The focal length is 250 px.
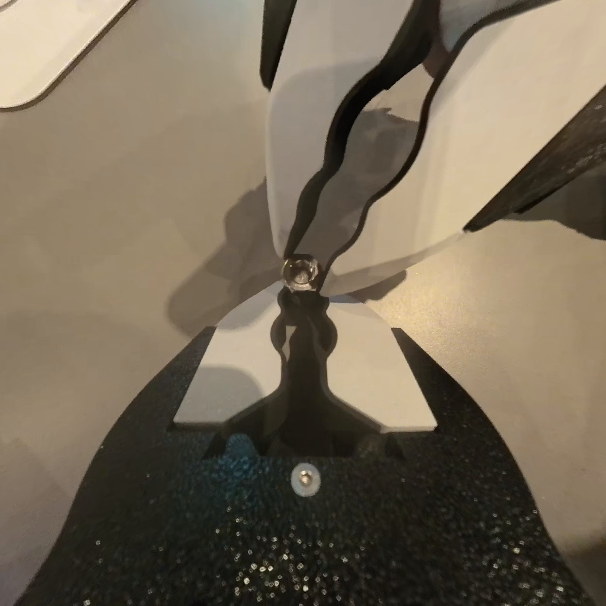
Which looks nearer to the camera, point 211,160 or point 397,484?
point 397,484

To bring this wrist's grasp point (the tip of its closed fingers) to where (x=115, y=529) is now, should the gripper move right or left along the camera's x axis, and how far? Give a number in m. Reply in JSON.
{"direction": "left", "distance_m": 0.032}

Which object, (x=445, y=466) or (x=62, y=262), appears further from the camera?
(x=62, y=262)

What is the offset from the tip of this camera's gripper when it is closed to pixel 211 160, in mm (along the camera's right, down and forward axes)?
(-61, -85, 23)

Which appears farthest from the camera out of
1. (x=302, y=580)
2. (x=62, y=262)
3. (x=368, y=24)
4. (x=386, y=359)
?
(x=62, y=262)

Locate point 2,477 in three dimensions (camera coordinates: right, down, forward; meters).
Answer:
(-0.151, 0.088, 0.128)

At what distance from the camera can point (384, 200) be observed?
7.3 centimetres

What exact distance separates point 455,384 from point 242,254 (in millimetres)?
125

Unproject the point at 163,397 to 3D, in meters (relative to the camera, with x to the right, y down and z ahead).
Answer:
(-0.038, 0.026, 0.069)

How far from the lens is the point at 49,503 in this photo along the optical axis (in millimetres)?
126

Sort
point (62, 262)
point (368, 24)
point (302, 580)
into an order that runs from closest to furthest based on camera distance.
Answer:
point (302, 580) → point (368, 24) → point (62, 262)

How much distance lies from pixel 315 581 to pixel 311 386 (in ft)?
0.324

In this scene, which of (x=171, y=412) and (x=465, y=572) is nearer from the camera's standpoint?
(x=465, y=572)

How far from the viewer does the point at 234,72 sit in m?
0.182

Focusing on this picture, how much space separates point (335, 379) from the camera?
0.075 m

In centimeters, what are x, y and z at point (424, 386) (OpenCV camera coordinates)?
(3.5, 2.4, 7.3)

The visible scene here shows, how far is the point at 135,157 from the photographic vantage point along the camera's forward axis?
0.168 meters

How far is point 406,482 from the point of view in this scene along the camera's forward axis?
1.94 inches

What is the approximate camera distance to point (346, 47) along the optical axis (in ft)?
0.204

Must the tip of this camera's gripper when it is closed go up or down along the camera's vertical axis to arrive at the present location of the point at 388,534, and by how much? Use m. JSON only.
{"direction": "down", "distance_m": 0.048}

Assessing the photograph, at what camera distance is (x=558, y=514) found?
12.3 centimetres

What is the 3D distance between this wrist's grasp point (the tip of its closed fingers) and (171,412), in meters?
0.093

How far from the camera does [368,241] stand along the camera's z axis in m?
0.080

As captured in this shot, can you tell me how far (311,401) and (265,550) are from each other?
0.096 m

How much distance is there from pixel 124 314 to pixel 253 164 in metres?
0.122

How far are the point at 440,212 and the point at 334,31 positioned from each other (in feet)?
0.169

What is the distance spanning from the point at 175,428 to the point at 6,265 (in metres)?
0.179
